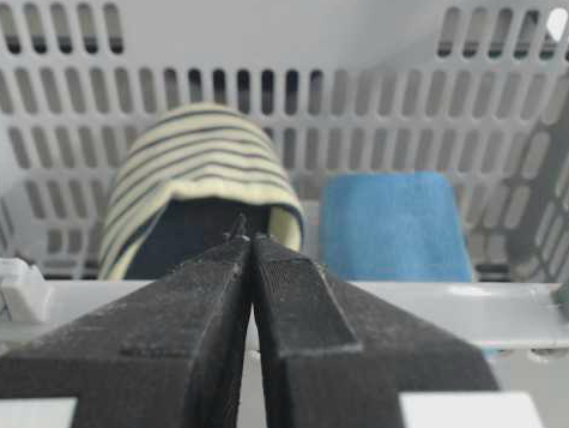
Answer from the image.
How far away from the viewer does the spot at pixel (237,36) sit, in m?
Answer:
Its depth is about 0.465 m.
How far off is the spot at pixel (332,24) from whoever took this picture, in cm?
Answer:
Looks like 46.4 cm.
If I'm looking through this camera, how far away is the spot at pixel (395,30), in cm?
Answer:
46.9 cm, roughly.
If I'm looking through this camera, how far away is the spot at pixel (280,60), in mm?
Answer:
I'd estimate 479 mm.
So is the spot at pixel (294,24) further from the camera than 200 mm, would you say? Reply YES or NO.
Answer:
YES
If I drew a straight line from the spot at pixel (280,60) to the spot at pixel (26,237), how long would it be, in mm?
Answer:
My estimate is 233 mm.
